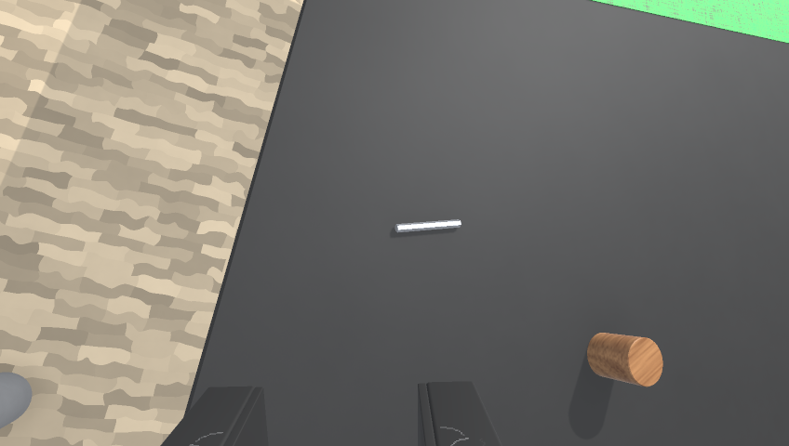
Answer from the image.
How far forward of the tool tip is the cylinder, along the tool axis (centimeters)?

17.6

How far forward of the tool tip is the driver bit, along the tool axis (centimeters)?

19.3

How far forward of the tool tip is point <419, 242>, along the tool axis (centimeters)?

19.2

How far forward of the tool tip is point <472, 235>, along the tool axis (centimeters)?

20.7

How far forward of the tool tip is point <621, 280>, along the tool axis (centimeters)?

23.8

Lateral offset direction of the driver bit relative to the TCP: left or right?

right

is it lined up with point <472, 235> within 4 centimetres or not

no

